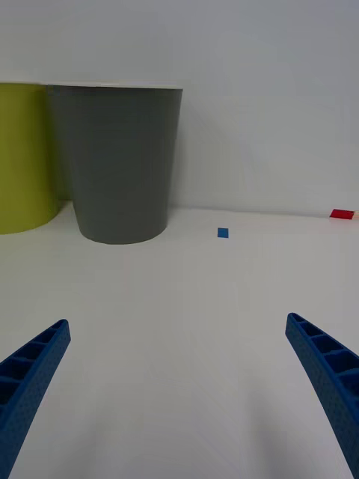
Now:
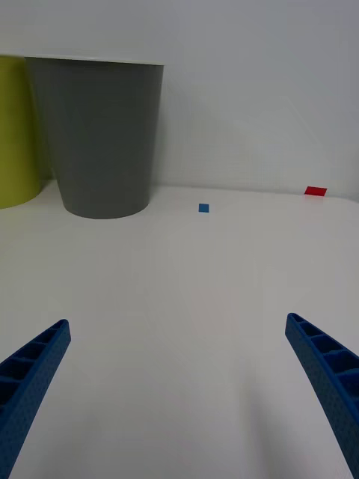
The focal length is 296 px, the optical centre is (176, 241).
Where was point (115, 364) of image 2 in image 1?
[125, 415]
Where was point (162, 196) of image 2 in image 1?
[180, 219]
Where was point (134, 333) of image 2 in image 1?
[147, 376]
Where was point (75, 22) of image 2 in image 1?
[95, 49]
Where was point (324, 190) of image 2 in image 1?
[352, 213]
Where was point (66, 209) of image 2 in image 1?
[82, 234]
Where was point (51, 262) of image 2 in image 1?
[64, 291]
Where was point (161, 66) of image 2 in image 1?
[180, 91]
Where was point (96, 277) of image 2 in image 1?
[109, 309]
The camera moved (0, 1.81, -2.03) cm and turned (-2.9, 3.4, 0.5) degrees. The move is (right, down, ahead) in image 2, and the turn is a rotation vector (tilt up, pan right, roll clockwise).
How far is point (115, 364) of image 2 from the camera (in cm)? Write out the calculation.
Match in image 1: (125, 415)
Lens distortion: small
Without the rotation = (125, 415) rotated by (2.9, -3.4, -0.5) degrees = (110, 398)
Disparity in y = 398 - 364 = 34 px
Pixels from centre = 398 - 241 = 157 px
Depth = (focal length · move down - pixels from centre · move ahead) / disparity = (296 · 1.81 - 157 · (-2.03)) / 34 = (535.76 - (-318.71)) / 34 = 854.47 / 34 = 25.1 cm
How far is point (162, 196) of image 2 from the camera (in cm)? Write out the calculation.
Match in image 1: (180, 219)
Lens distortion: small
Without the rotation = (180, 219) rotated by (2.9, -3.4, -0.5) degrees = (162, 204)
Disparity in y = 204 - 196 = 8 px, too small to triangulate
Depth ≈ 58.0 cm
